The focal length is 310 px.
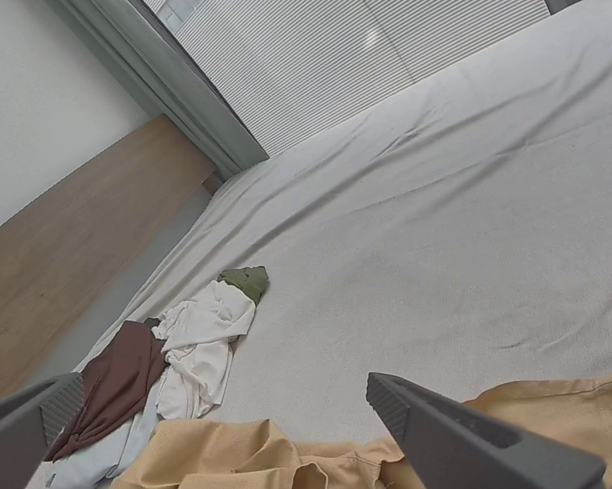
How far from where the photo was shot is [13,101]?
29.53 inches

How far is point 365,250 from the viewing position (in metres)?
0.484

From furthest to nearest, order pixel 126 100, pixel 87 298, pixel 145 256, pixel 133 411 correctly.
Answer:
pixel 126 100
pixel 145 256
pixel 87 298
pixel 133 411

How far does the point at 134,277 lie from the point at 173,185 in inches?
17.89

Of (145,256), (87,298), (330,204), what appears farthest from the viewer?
(145,256)

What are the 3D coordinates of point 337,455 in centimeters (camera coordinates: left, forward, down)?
(-3.6, 24.3, 18.1)

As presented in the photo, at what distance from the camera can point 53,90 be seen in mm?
901

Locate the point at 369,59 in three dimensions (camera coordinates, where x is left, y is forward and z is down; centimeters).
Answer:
(-27.5, 108.7, -69.8)

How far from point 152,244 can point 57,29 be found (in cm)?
120.2

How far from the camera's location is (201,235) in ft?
3.294

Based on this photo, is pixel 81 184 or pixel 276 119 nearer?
pixel 81 184

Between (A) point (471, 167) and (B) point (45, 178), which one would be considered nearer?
(A) point (471, 167)

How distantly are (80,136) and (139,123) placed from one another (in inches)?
13.17

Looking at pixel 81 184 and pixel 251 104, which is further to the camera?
pixel 251 104

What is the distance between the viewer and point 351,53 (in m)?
1.088

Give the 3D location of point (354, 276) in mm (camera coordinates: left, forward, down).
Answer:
(-71, 456, 46)

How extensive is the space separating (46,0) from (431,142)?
1.846 metres

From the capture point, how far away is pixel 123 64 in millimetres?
1110

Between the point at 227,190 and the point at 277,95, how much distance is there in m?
0.482

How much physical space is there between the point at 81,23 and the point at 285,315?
1.590 m

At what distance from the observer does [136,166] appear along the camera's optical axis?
1103 millimetres

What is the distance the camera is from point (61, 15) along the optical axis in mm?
951

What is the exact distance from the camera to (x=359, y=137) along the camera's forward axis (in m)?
0.877
